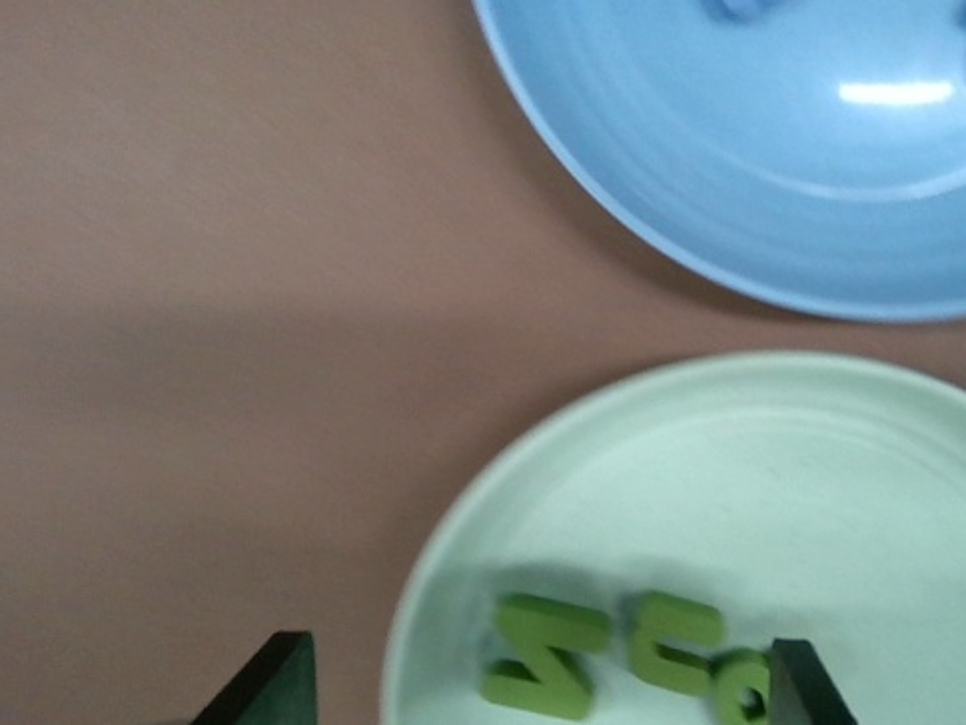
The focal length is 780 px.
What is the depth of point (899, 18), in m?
0.191
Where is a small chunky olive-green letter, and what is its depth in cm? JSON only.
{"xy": [549, 684], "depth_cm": 20.6}
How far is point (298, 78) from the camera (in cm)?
20.5
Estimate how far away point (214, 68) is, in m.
0.206
